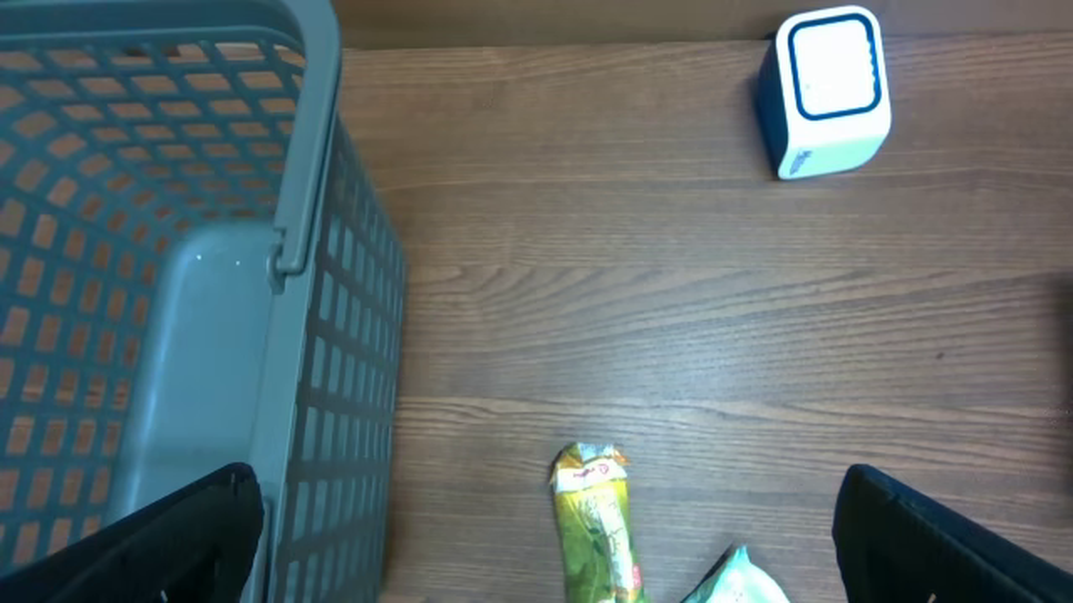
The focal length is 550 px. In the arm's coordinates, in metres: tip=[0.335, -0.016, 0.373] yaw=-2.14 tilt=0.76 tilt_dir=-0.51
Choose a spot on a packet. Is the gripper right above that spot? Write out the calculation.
Packet: pixel (601, 566)
Going straight down, the gripper lands at: (559, 477)
Gap right in the picture ≈ 0.031 m
Gap up in the picture ≈ -0.065 m
Picture right, in the arm's axes = (cos(yaw), sin(yaw)) = (cos(-2.14), sin(-2.14)) = (-0.539, -0.842)
Picture up, in the arm's axes = (-sin(yaw), cos(yaw)) = (0.842, -0.539)
Move = gap right × picture right + gap up × picture up = 0.031 × (-0.539, -0.842) + (-0.065) × (0.842, -0.539) = (-0.071, 0.009) m
Target = tip + move = (0.335, -0.016) + (-0.071, 0.009) = (0.264, -0.007) m
Distance to move = √((-0.071)² + 0.009²) = 0.072 m
Lined up (within 0.02 m)? 0.072 ≥ 0.02, so no
